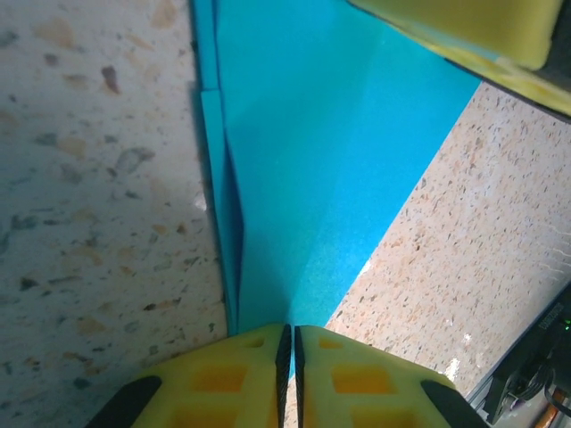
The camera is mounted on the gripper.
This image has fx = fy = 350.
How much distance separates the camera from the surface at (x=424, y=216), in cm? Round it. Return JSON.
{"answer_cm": 12}

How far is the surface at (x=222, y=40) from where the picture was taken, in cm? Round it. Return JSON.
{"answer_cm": 6}

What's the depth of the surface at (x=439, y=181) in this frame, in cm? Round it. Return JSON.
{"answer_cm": 12}

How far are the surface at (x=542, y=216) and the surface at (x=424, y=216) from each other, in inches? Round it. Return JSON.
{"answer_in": 6}

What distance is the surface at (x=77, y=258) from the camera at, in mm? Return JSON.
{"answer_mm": 55}

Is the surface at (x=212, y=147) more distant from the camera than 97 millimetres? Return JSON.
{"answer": false}

